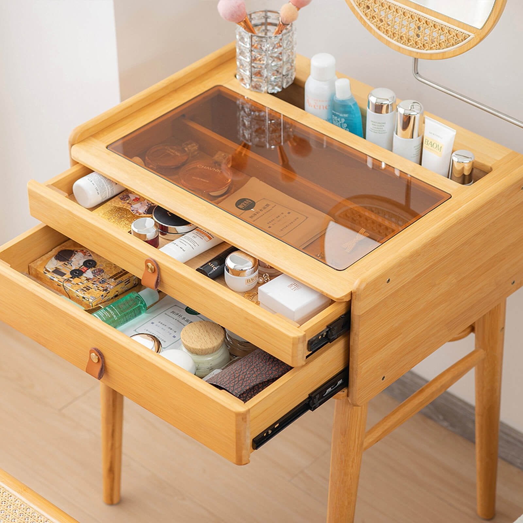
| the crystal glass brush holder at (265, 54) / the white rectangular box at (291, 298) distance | 1.3 feet. |
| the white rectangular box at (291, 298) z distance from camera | 5.3 feet. |
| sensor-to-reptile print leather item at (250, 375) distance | 5.4 feet. |
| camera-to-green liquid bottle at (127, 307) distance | 5.8 feet. |
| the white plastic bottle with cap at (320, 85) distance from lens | 6.0 feet. |
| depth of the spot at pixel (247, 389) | 5.3 feet. |
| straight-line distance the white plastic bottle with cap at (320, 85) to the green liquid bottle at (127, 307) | 1.3 feet. |
